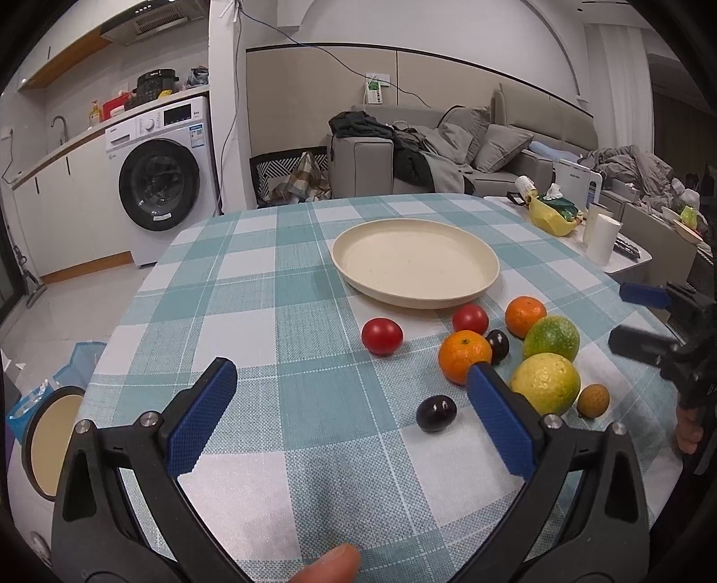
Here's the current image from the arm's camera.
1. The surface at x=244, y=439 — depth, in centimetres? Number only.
15.2
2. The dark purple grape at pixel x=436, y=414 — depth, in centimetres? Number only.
15.2
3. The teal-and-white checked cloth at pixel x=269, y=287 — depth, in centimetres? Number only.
30.4
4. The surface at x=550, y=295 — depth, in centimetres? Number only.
27.8
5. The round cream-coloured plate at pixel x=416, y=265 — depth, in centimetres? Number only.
33.3
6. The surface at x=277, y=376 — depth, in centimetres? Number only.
20.1
